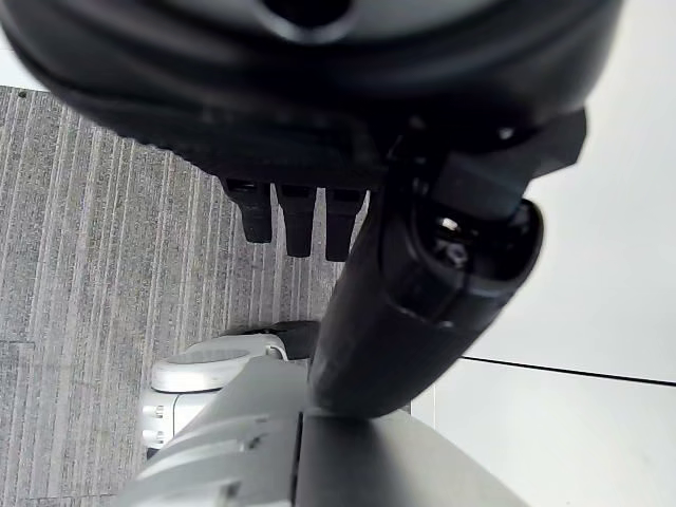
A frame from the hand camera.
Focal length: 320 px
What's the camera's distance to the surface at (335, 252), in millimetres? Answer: Maybe 133 mm.
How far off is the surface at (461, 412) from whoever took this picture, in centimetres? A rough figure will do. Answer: Somewhere near 54 cm.
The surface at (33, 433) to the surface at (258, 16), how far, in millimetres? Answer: I get 687 mm.
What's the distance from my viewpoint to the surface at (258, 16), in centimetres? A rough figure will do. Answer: Somewhere near 4 cm.
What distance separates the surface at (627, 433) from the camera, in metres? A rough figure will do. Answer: Around 0.27 m.
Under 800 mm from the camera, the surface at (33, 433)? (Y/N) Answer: Y
